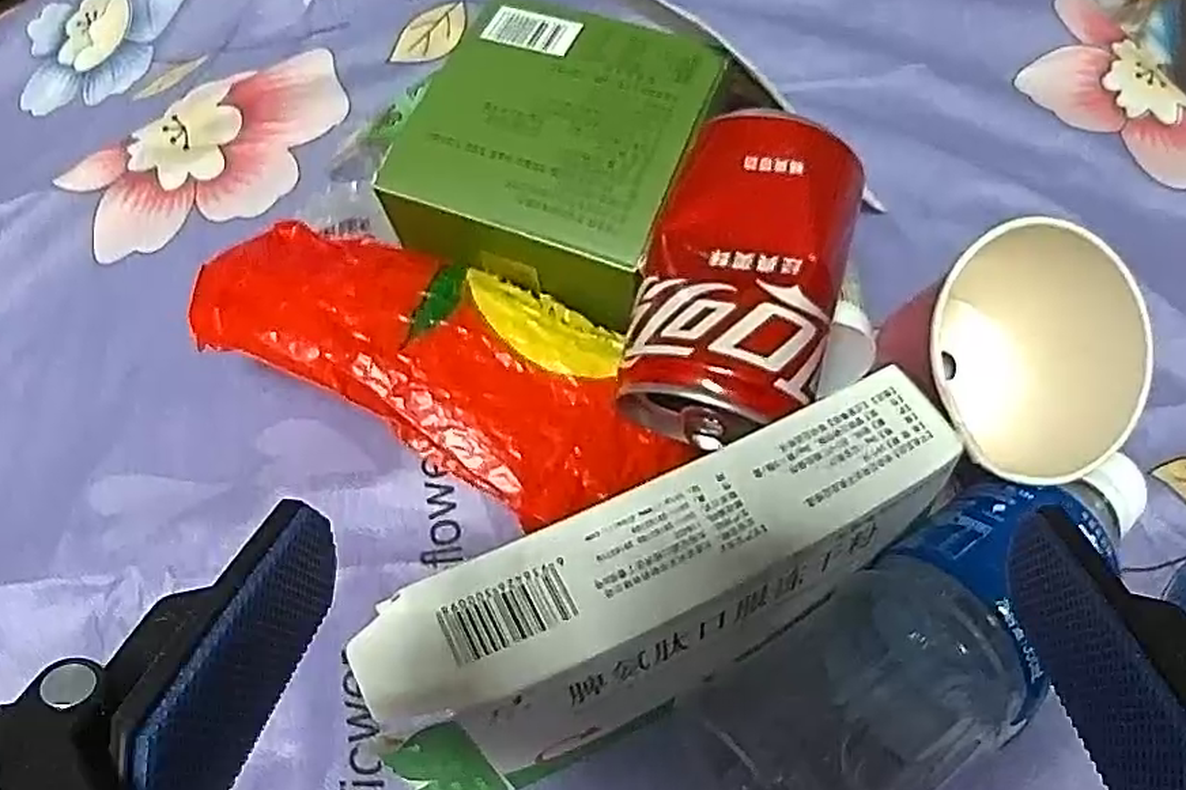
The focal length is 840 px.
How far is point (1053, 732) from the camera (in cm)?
21.0
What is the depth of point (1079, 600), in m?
0.085
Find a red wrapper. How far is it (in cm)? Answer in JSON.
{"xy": [482, 373], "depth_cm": 24.5}
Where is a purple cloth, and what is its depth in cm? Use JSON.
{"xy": [6, 453], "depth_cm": 26.8}
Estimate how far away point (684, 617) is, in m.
0.175
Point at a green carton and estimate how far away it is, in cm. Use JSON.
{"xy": [535, 163], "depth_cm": 26.8}
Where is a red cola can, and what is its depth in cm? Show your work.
Position in the image: (746, 263)
Edges: (646, 255), (836, 305)
Size in the image = sqrt((836 - 646)**2 + (305 - 255)**2) = 196 px
Physical size ~ 5.6 cm
Depth = focal length * physical size / size in the image = 840 * 5.6 / 196 = 24.0 cm
